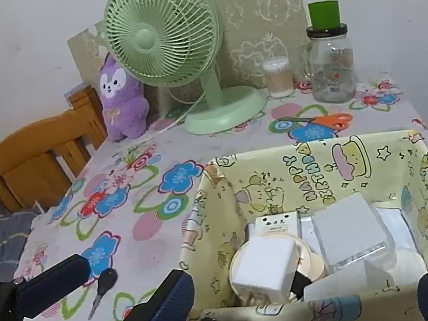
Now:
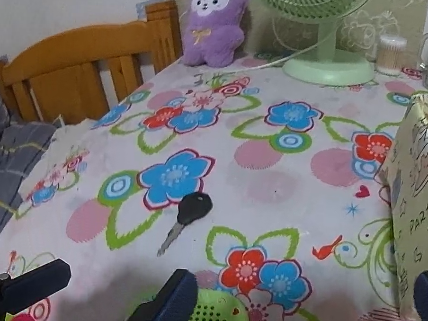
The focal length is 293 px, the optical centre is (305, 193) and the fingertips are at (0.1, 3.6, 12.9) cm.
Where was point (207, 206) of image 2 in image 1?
[114, 278]
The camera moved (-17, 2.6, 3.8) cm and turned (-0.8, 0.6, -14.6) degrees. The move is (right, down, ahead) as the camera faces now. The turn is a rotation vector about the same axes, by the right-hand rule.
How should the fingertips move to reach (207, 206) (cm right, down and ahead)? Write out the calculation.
Same point in image 1: (114, 278)
Lens distortion: too large to triangulate
Depth by eye ~ 25.2 cm
Right of the camera ~ -8.8 cm
Down from the camera ~ 1.2 cm
Offset = (right, down, depth) - fingertips = (-8.8, 1.2, 25.2) - (0.1, 3.6, 12.9) = (-8.9, -2.4, 12.3) cm
Between the fingers? no
